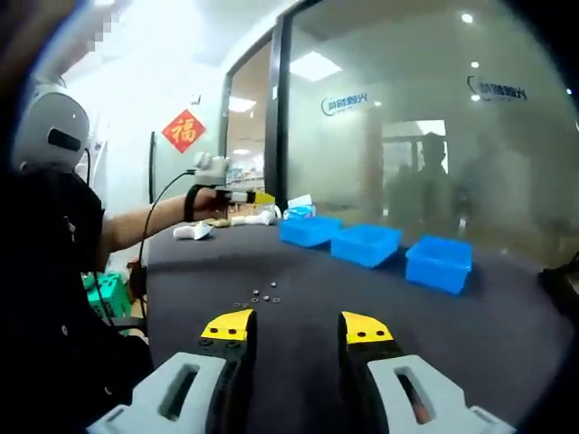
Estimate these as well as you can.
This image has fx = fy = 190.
How far is the surface at (150, 304) from me, looking through this camera? (in cm)

Approximately 20cm

Okay, how far behind the surface at (322, 189) does the surface at (190, 177) sit? (in cm)

Approximately 70cm

Check whether the distance from the camera to the surface at (397, 94) is below 90cm. True or false?

True

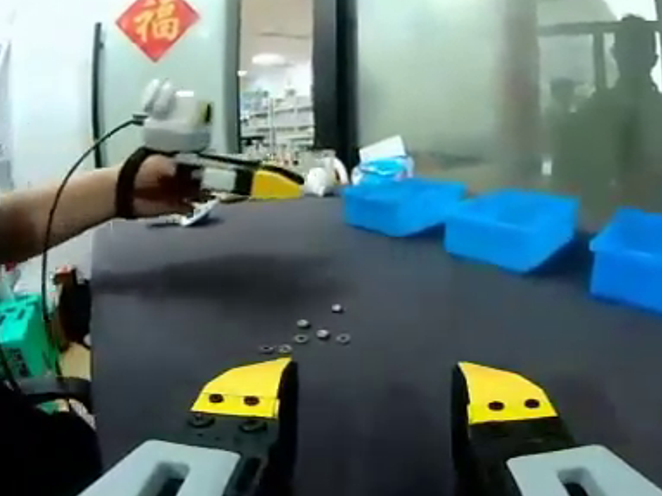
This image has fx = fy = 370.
How far is the surface at (263, 408) from me, looking through this camera? (in cm)

Approximately 8cm

Okay, how far behind the surface at (477, 66) does the surface at (132, 57) sit? (in cm)

Approximately 78cm

Check whether the distance from the camera to the surface at (526, 296) is below 10cm. True or false?

False

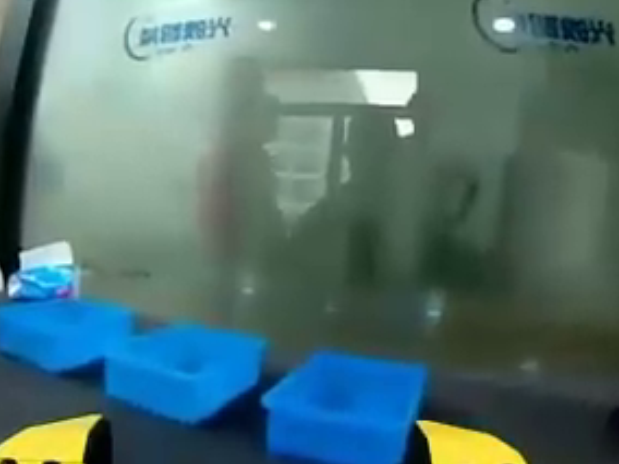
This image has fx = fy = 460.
How far is the surface at (293, 77) from me, looking through this camera? (in cm)

Approximately 71cm

Check whether the distance from the camera to the surface at (380, 242) is below 40cm. True or false?

False

